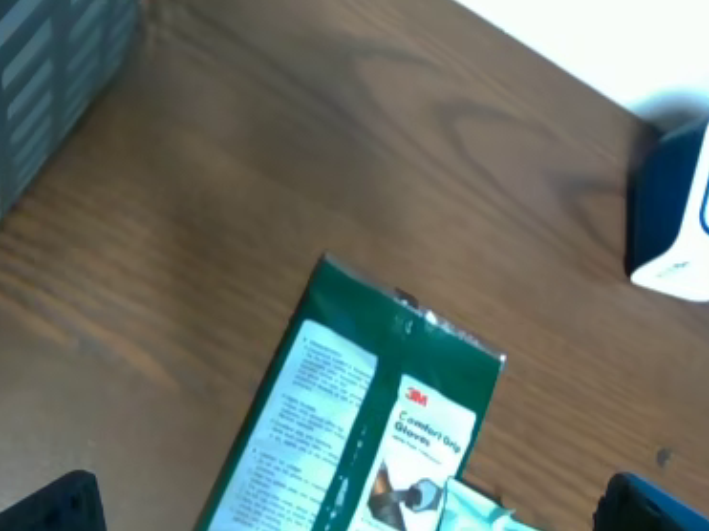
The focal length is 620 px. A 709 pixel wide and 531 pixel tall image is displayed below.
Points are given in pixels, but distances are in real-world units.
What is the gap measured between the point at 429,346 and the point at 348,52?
0.214 meters

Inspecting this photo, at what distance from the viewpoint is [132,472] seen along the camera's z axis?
1.053 ft

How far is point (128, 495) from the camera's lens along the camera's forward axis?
0.317m

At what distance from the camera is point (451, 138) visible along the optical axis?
0.457m

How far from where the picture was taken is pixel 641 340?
1.553 feet

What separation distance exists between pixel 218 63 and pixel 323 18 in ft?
0.292

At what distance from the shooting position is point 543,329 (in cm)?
44.3

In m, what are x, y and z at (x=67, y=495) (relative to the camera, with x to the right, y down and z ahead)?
(-0.040, 0.032, 0.084)

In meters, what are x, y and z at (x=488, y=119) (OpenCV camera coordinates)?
(0.101, -0.110, 0.475)

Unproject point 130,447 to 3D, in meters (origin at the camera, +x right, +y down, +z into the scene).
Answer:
(-0.119, 0.097, 0.324)

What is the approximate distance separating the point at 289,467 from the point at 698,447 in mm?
324

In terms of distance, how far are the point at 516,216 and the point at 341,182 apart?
0.138 meters

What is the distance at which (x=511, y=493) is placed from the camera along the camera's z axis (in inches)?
15.72

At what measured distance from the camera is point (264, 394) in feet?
1.161

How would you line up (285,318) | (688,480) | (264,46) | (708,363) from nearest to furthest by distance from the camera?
(285,318), (264,46), (688,480), (708,363)

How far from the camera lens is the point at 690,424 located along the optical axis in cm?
47.0

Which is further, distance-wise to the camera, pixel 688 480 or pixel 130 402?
pixel 688 480

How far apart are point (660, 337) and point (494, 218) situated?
0.544 ft

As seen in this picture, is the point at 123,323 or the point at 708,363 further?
the point at 708,363

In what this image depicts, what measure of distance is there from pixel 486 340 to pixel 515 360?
0.085 feet

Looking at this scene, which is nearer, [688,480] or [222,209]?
[222,209]

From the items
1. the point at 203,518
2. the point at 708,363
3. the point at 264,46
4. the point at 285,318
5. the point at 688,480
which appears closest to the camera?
the point at 203,518

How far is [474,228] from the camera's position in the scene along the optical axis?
0.443m
